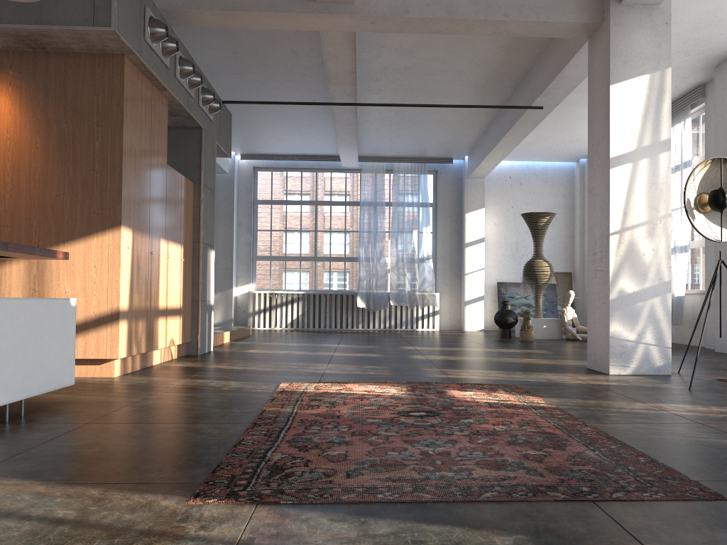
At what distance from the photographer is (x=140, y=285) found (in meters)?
5.71

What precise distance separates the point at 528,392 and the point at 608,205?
2.27m

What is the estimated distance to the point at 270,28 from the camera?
623 cm

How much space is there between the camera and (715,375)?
19.2 feet

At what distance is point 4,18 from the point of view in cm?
475

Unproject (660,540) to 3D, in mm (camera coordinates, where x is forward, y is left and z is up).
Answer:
(1747, -752, -707)

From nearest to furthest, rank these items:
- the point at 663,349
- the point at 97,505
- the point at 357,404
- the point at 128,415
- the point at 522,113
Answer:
the point at 97,505
the point at 128,415
the point at 357,404
the point at 663,349
the point at 522,113

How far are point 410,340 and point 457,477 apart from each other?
8.15 metres

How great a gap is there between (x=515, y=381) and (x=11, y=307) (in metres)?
3.66

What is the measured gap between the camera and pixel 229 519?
1.88m

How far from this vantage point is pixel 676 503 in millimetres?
2072

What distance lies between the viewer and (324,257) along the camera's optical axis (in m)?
14.6

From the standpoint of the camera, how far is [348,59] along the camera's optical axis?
290 inches

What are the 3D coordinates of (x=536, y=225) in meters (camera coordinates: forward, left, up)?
(11.55, -2.68, 1.12)

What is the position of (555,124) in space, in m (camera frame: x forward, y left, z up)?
(11.67, -3.06, 3.00)

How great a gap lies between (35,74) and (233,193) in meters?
8.97

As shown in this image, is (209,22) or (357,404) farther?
(209,22)

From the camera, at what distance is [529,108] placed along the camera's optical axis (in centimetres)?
871

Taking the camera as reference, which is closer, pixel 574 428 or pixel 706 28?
pixel 574 428

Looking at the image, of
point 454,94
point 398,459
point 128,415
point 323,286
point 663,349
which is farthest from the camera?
point 323,286

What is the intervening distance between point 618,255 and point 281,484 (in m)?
4.50

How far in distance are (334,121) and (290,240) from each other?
5079mm

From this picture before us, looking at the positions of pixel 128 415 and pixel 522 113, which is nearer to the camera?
pixel 128 415
